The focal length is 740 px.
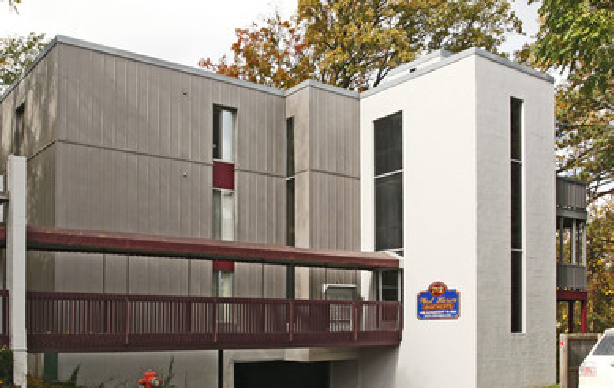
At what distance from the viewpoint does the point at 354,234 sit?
21924mm

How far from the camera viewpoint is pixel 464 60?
19781mm

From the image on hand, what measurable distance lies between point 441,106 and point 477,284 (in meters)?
4.88

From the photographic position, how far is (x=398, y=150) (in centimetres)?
2148

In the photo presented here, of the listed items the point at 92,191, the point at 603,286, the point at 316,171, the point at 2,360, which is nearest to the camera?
the point at 2,360

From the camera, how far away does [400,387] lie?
20355 millimetres

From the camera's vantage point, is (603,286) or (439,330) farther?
(603,286)

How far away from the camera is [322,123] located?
21.5 meters

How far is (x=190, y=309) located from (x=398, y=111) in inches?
348

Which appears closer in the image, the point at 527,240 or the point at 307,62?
the point at 527,240

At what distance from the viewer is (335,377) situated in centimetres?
2230

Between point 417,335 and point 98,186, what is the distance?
30.4ft

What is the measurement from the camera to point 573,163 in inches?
1229

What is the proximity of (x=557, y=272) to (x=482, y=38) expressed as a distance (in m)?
16.2

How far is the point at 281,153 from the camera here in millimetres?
21816

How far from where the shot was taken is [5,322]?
45.4 ft

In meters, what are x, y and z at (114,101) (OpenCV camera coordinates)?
(-4.88, -2.34, 18.42)

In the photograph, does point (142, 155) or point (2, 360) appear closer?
point (2, 360)

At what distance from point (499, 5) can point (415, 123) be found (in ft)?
56.9

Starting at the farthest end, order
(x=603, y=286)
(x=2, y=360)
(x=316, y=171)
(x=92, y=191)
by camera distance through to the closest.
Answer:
1. (x=603, y=286)
2. (x=316, y=171)
3. (x=92, y=191)
4. (x=2, y=360)

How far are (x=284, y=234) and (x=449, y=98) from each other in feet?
19.6

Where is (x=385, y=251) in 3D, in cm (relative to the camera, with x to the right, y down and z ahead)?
(222, 164, 2124)

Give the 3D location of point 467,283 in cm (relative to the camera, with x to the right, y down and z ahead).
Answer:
(403, 225, 1898)
